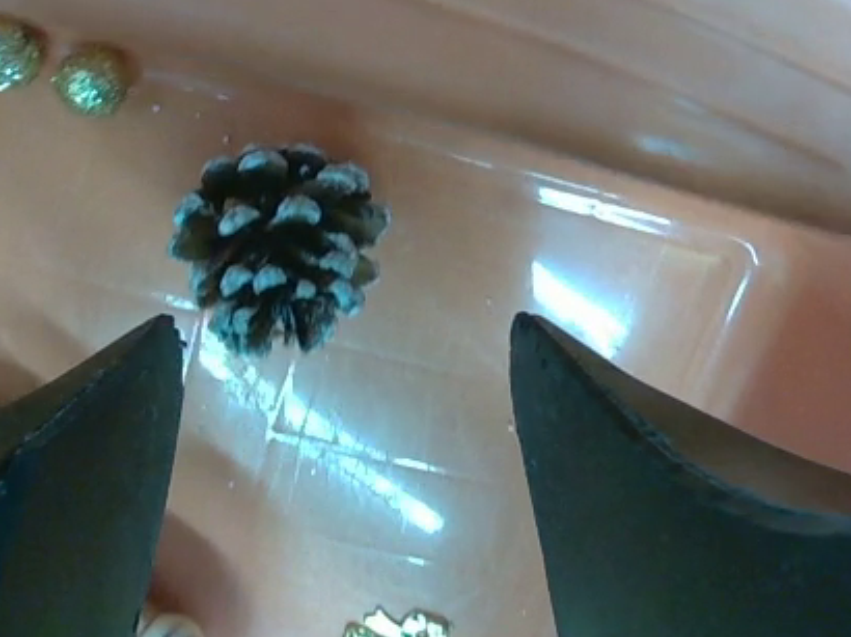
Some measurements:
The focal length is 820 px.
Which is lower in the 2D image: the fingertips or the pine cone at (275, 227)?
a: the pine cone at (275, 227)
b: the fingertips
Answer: b
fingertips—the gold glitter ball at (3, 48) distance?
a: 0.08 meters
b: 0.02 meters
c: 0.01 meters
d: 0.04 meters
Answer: a
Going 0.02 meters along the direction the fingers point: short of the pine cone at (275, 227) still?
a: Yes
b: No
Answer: b
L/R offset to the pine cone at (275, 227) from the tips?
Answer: 0.01 meters to the left
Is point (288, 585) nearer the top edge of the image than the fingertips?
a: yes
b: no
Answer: b
